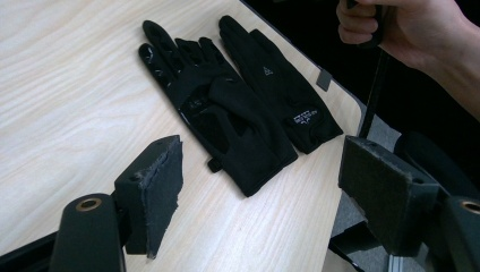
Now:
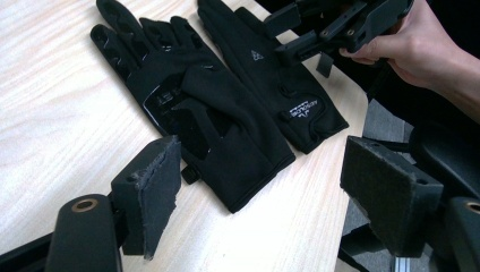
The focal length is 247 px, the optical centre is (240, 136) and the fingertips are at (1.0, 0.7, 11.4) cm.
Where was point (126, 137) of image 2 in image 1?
[166, 133]
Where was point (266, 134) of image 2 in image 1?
[274, 136]
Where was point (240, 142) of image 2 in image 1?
[254, 141]
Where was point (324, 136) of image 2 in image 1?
[322, 140]
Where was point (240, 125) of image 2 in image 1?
[254, 127]
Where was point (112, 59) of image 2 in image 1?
[155, 71]
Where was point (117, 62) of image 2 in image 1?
[158, 74]
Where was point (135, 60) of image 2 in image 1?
[172, 73]
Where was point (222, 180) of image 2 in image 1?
[239, 170]
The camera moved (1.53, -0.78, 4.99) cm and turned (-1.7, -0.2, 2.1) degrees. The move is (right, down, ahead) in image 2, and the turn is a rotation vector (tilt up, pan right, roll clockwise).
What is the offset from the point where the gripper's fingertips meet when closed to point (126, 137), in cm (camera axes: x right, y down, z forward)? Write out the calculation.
In image 1: (166, 133)
Lens distortion: small
Corrected for the turn = (166, 133) rotated by (1.7, 0.2, -2.1) degrees = (167, 128)
Parallax in x = 167 − 126 = 41 px
Pixels from centre = 167 − 240 = -73 px
Depth = (focal length × move right − pixels from centre × move ahead) ÷ parallax = (247 × 1.53 − (-73) × 4.99) ÷ 41 = (377.91 − (-364.27)) ÷ 41 = 742.18 ÷ 41 = 18.1 cm
Right of the camera = (x − centre x) × depth ÷ focal length = (126 − 240) × 18.1 ÷ 247 = -8.4 cm
Down from the camera = (y − centre y) × depth ÷ focal length = (137 − 136) × 18.1 ÷ 247 = 0.1 cm
From the fingertips = (right, down, depth) − fingertips = (-8.4, 0.1, 18.1) − (1.0, 0.7, 11.4) = (-9.4, -0.6, 6.7) cm
Between the fingers? no
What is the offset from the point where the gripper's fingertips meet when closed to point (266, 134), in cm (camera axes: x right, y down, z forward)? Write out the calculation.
In image 1: (274, 136)
Lens distortion: small, but the shift is too small to rely on once the turn is undone
Depth ≈ 21.9 cm
Right of the camera = (x − centre x) × depth ÷ focal length = (266 − 240) × 21.9 ÷ 247 = 2.3 cm
Down from the camera = (y − centre y) × depth ÷ focal length = (134 − 136) × 21.9 ÷ 247 = -0.2 cm
From the fingertips = (right, down, depth) − fingertips = (2.3, -0.2, 21.9) − (1.0, 0.7, 11.4) = (1.3, -0.9, 10.5) cm
Between the fingers? no
